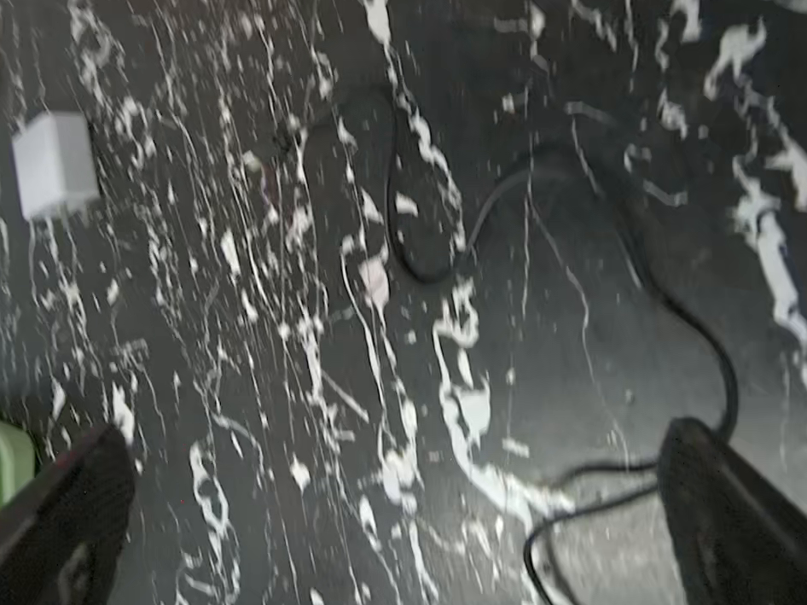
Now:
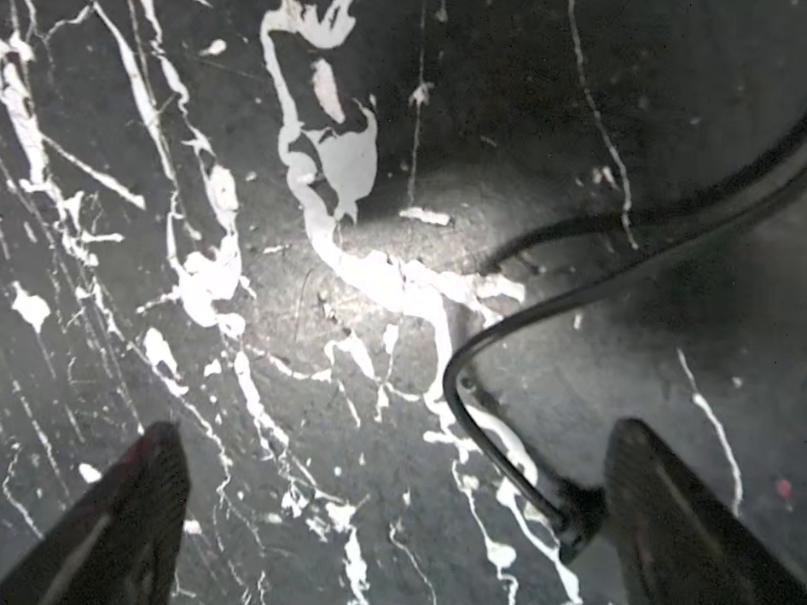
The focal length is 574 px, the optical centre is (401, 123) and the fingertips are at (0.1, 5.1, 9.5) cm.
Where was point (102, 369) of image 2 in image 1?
[334, 523]
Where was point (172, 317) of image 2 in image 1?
[376, 493]
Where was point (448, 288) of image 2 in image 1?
[530, 497]
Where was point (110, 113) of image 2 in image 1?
[357, 364]
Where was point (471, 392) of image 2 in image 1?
[546, 568]
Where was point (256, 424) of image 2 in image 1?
[420, 579]
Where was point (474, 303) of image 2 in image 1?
[545, 509]
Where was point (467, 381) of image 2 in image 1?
[543, 556]
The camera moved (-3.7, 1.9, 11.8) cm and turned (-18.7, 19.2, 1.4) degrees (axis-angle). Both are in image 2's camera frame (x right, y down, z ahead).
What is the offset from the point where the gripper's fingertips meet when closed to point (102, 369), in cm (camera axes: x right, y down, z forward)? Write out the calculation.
In image 1: (334, 523)
Lens distortion: small, but non-square pixels can throw off triangulation
Estimated depth ~ 15.1 cm
Right of the camera ~ -7.8 cm
Down from the camera ~ 6.0 cm
Offset = (right, down, depth) - fingertips = (-7.8, 6.0, 15.1) - (0.1, 5.1, 9.5) = (-7.9, 0.9, 5.6) cm
If I closed now, would that point be between the fingertips? no
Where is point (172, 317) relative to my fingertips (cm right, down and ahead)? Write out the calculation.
In image 1: (376, 493)
Lens distortion: small, but non-square pixels can throw off triangulation
Estimated depth ~ 14.1 cm
Right of the camera ~ -5.6 cm
Down from the camera ~ 4.4 cm
Offset = (right, down, depth) - fingertips = (-5.6, 4.4, 14.1) - (0.1, 5.1, 9.5) = (-5.7, -0.7, 4.6) cm
If I closed now, would that point be between the fingertips? no
